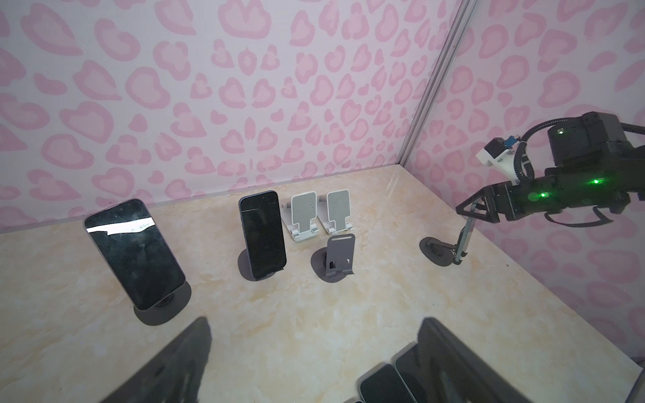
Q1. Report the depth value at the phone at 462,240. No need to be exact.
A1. 0.51 m

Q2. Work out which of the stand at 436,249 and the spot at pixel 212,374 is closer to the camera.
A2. the spot at pixel 212,374

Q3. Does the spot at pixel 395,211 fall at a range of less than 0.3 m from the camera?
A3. no

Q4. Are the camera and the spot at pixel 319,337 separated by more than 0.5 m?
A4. no

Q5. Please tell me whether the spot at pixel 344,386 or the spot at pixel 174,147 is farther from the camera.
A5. the spot at pixel 174,147

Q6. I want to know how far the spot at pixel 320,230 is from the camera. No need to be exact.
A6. 0.57 m

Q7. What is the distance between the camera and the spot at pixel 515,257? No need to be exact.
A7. 0.65 m

